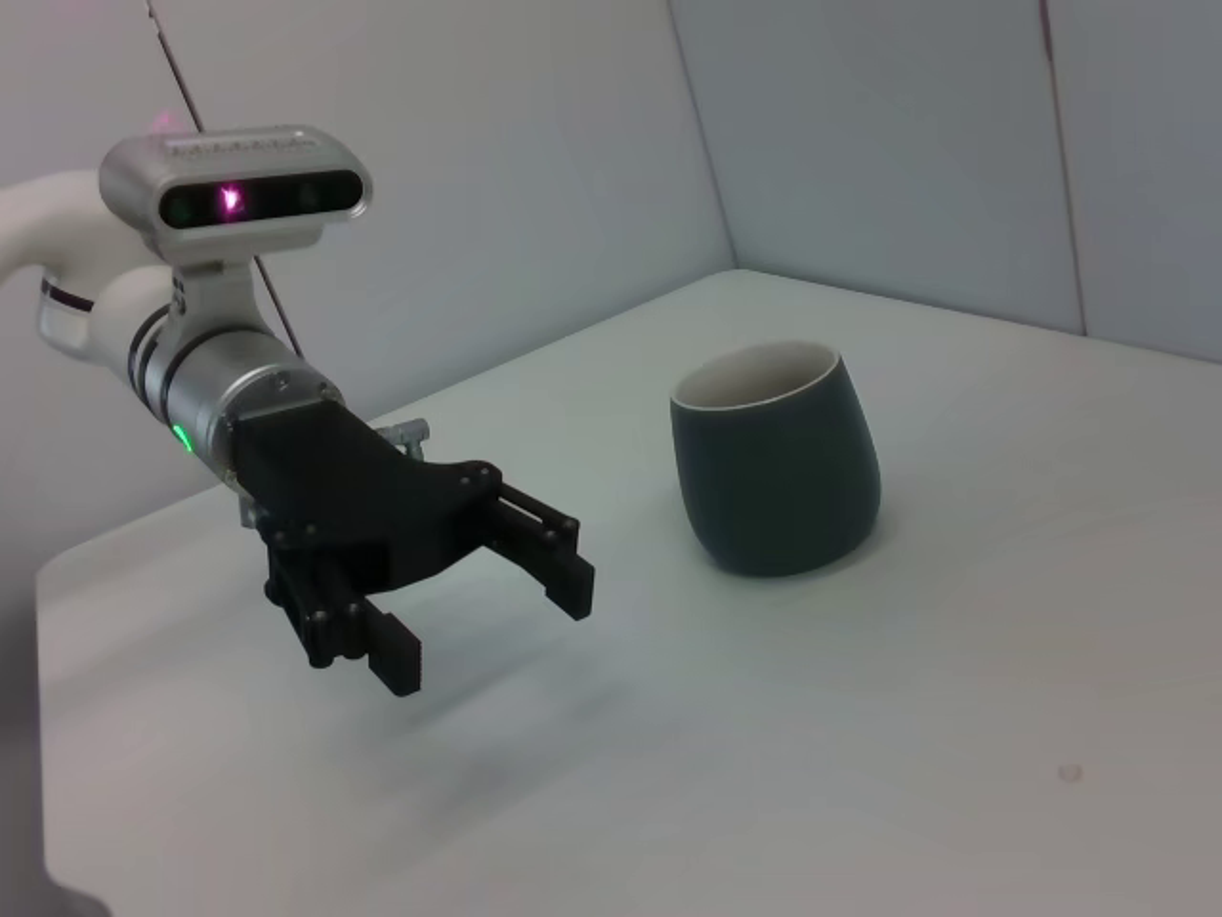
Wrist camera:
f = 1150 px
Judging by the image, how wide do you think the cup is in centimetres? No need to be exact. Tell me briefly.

Maybe 9 centimeters.

